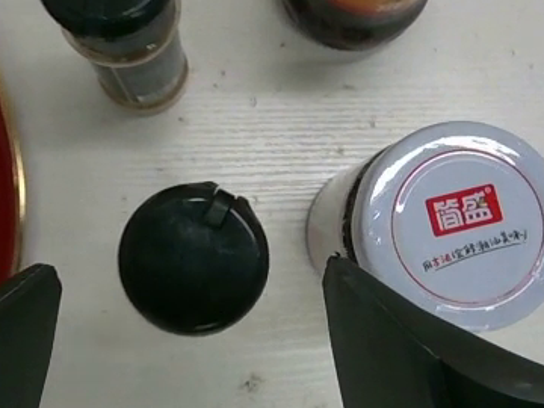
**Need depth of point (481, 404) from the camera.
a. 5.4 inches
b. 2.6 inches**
b. 2.6 inches

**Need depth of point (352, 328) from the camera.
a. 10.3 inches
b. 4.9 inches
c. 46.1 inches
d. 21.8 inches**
b. 4.9 inches

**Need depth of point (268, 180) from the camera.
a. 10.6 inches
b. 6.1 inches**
a. 10.6 inches

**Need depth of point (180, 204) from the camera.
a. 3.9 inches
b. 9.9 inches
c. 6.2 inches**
c. 6.2 inches

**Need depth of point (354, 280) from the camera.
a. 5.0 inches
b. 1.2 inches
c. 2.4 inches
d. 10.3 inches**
a. 5.0 inches

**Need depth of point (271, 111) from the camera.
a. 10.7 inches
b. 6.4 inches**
a. 10.7 inches

